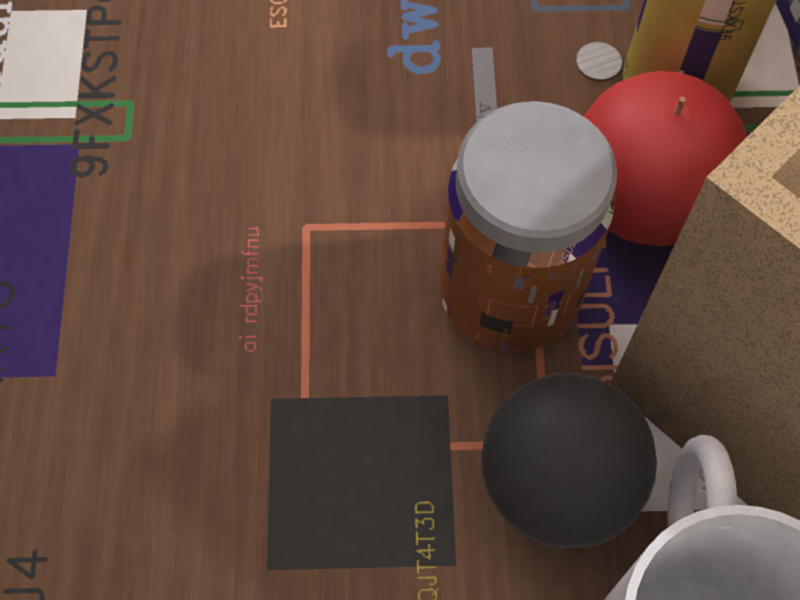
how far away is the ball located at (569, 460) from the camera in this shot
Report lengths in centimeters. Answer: 42.5
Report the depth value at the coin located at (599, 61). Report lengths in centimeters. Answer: 57.7
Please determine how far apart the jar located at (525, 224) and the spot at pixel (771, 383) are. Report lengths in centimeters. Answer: 10.0
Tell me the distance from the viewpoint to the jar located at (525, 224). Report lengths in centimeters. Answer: 42.0
